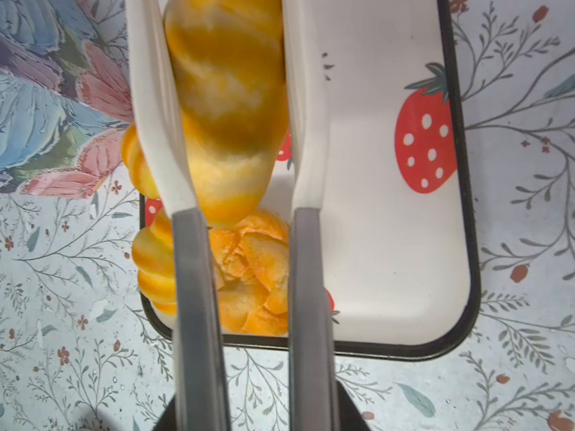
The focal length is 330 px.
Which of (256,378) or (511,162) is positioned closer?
(511,162)

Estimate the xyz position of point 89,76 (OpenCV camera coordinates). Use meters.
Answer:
(-0.176, -0.115, 0.278)

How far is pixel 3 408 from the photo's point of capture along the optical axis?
14.89 inches

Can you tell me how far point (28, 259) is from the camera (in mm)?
381

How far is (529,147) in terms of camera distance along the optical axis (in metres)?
0.21

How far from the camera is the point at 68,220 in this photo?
0.36m

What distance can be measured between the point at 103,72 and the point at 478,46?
12.61 inches

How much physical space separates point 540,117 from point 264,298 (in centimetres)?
20.1

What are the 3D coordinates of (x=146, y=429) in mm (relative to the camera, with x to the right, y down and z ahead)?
(-132, 187, 302)

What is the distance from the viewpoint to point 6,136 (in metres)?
0.23

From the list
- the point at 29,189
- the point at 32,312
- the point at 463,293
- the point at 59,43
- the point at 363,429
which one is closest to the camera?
the point at 363,429

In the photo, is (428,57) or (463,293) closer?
(463,293)

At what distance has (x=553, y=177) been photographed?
8.27 inches

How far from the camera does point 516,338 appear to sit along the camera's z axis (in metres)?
0.21

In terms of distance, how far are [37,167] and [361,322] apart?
0.962 feet

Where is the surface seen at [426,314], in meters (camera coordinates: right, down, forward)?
(0.089, 0.060, 0.222)

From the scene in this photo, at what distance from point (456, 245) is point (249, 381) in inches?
7.19

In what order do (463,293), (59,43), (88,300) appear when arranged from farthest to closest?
(88,300) → (59,43) → (463,293)

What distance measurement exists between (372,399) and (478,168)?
0.530 feet

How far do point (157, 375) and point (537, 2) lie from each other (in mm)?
393

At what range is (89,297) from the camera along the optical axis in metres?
0.34

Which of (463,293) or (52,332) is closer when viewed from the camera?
(463,293)

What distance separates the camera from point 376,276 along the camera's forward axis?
23.7 cm
